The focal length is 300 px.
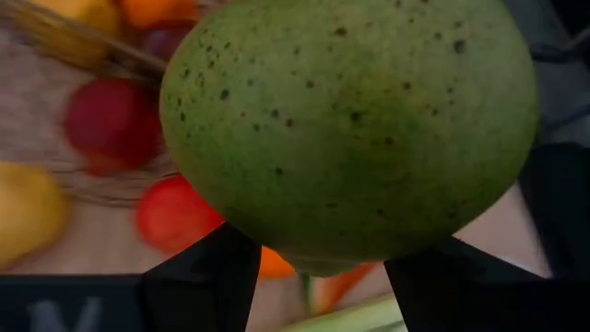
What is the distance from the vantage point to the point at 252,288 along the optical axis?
0.09 meters

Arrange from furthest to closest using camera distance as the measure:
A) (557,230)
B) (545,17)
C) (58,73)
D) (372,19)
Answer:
(545,17), (557,230), (58,73), (372,19)

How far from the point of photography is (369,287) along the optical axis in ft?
1.03

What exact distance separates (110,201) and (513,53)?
0.32 meters

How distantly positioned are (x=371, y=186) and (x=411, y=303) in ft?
0.16

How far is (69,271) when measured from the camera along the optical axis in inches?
10.19

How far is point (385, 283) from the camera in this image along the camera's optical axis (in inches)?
12.58

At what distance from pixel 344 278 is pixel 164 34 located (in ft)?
0.97

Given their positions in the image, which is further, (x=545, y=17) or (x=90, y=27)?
(x=545, y=17)

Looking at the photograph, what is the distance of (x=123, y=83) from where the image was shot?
250mm

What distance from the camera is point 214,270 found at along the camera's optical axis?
0.06m

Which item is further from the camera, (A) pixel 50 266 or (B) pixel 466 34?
(A) pixel 50 266

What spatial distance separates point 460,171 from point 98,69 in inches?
14.62

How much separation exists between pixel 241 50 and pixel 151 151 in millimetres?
251

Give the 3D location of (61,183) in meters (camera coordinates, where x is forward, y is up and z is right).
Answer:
(0.277, -0.014, -0.221)

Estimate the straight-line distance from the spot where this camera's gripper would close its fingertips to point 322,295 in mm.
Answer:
196

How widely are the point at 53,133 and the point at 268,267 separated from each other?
253mm

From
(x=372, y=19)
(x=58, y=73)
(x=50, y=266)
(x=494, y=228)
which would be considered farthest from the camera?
(x=494, y=228)

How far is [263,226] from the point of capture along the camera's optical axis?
0.06m

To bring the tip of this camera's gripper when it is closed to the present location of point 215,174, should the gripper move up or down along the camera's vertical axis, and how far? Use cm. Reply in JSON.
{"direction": "up", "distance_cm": 1.8}

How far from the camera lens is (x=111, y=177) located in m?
0.29

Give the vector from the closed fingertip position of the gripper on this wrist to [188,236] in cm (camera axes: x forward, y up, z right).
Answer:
(12.4, -3.4, -9.5)

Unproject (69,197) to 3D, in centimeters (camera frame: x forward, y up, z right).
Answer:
(28.0, -2.8, -21.5)

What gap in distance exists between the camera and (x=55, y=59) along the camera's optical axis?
0.32m

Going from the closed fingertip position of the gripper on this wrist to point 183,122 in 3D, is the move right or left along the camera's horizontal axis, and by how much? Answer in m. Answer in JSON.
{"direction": "left", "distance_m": 0.032}

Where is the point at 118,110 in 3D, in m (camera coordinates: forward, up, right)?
(0.238, 0.047, -0.143)

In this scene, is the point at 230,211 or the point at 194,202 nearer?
the point at 230,211
